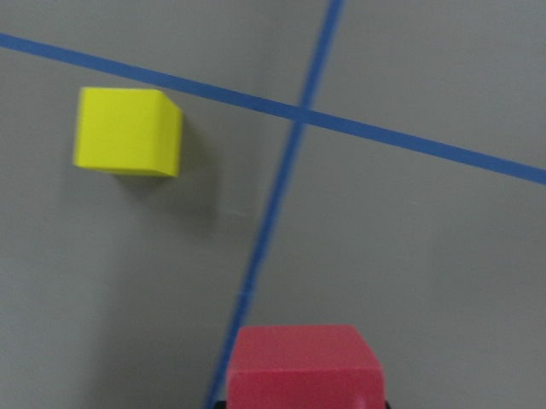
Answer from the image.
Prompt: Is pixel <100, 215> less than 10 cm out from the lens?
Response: No

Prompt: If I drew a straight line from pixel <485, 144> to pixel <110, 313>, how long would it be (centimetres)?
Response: About 30.2 cm

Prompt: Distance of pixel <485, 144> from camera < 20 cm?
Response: No

